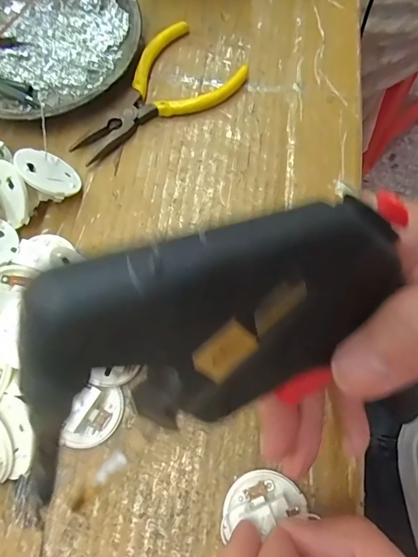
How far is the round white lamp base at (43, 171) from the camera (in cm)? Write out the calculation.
Edges: (15, 152), (76, 193)
Physical span across the view ~ 4.5 cm
Span in pixels = sqrt((76 - 15)**2 + (193 - 152)**2) = 73 px
Focal length ~ 420 px
Depth = focal length * physical span / span in pixels = 420 * 4.5 / 73 = 25.9 cm
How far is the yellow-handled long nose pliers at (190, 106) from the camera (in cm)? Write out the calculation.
Edges: (188, 28), (86, 166)
Physical span across the view ~ 11.3 cm
Span in pixels = sqrt((188 - 86)**2 + (166 - 28)**2) = 172 px
Depth = focal length * physical span / span in pixels = 420 * 11.3 / 172 = 27.6 cm
